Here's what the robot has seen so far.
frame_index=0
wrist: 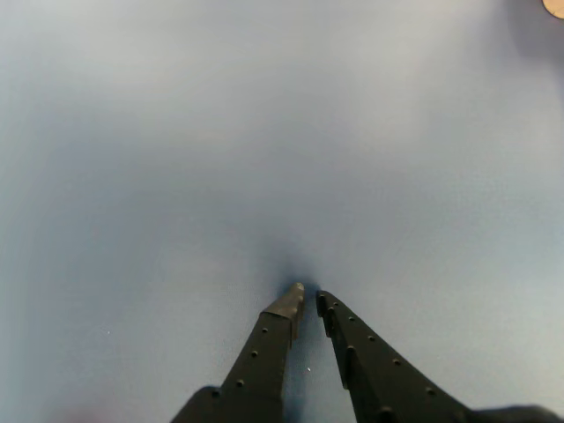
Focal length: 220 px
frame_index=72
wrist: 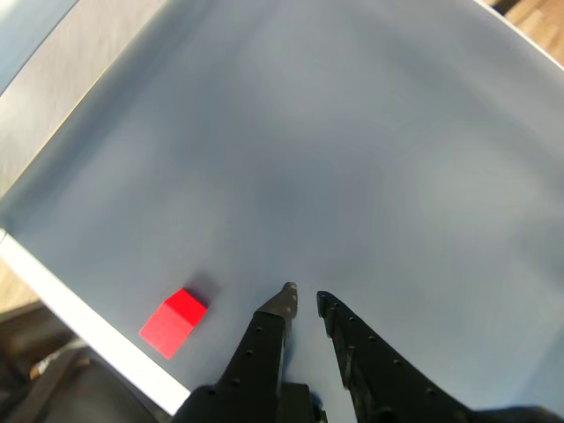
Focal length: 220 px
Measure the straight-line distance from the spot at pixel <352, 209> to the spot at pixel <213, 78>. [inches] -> roughly 5.6 inches
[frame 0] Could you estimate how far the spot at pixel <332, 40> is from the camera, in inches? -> roughly 4.9 inches
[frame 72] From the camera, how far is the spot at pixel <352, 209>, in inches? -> roughly 6.6 inches
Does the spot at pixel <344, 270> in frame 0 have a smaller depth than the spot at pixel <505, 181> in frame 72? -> yes
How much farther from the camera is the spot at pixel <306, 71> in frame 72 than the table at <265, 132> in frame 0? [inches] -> 1.5 inches
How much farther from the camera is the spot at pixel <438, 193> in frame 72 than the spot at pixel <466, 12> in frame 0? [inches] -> 1.7 inches
